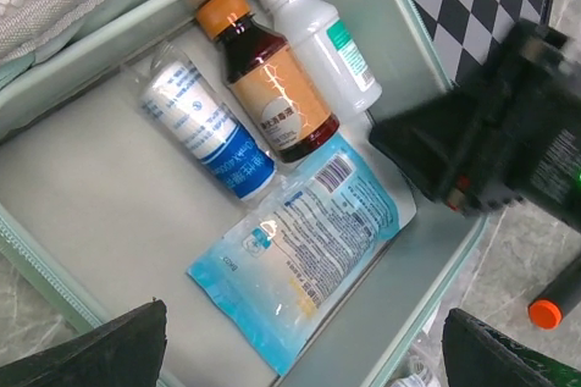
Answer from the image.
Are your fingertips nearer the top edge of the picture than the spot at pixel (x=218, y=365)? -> yes
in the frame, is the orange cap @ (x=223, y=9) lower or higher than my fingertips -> higher
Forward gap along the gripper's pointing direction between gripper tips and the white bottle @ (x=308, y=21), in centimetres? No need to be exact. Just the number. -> 22
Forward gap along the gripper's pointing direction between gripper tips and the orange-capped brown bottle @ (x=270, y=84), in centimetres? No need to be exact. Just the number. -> 17
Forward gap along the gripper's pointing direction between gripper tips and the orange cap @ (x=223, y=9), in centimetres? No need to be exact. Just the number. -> 19
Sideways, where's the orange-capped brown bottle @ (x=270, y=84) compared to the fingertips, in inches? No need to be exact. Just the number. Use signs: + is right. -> -1
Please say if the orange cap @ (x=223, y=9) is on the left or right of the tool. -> left
